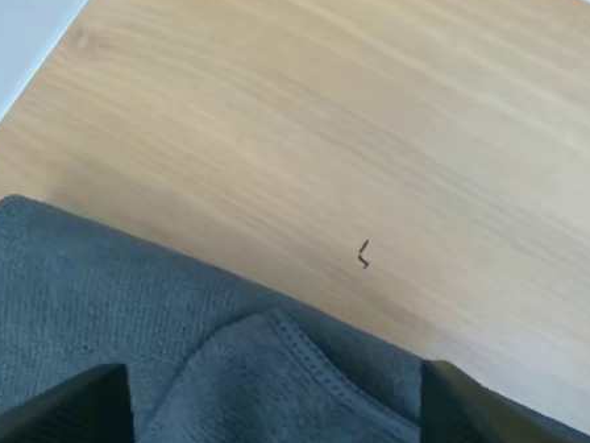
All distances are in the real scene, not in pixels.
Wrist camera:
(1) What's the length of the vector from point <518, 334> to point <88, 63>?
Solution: approx 19 cm
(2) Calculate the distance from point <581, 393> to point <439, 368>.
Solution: Looks like 8 cm.
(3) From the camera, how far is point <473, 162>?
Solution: It's roughly 18 cm from the lens.
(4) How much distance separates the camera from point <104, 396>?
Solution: 11 cm, roughly.
